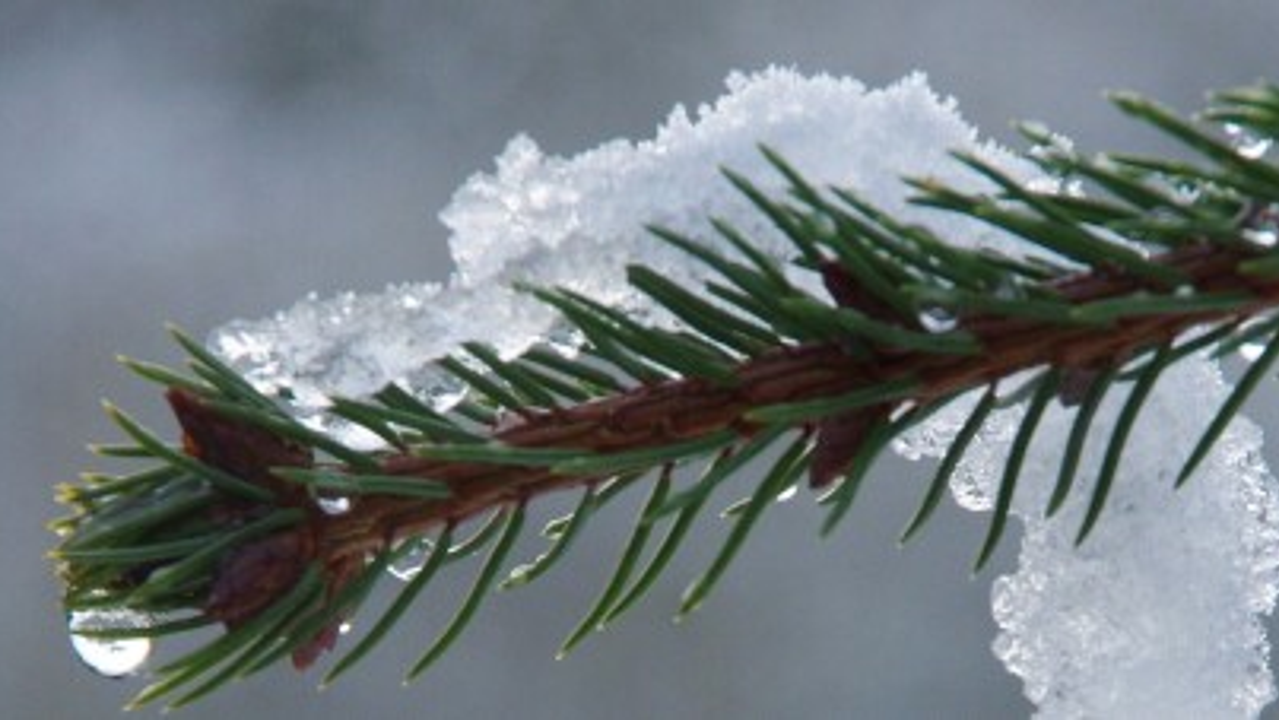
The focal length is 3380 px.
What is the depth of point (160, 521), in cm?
19.0
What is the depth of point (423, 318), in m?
0.197
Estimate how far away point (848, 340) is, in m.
0.185
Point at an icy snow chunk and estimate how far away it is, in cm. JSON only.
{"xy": [610, 229], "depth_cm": 19.7}
